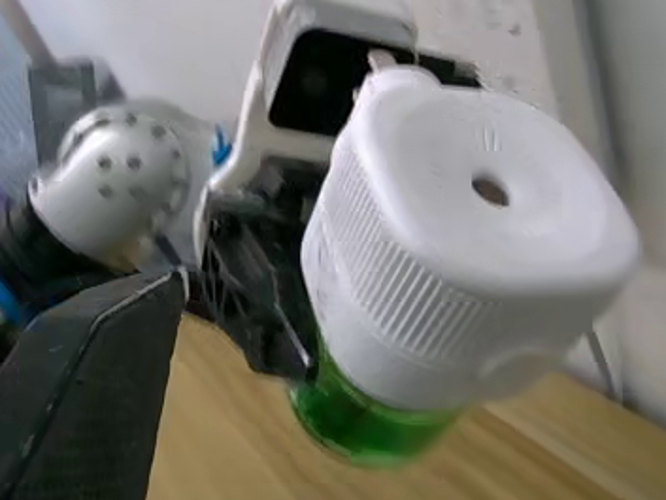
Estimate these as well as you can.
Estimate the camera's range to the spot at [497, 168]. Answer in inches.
I'd estimate 4.9 inches.

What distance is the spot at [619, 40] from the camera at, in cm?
30.3 centimetres, roughly.

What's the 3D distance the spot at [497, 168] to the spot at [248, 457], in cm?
Straight line: 50.0 centimetres.

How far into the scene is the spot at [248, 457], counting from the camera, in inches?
23.0 inches from the camera.

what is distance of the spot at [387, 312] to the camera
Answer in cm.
Depth: 11.4 centimetres.

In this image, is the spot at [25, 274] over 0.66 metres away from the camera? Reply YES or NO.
NO

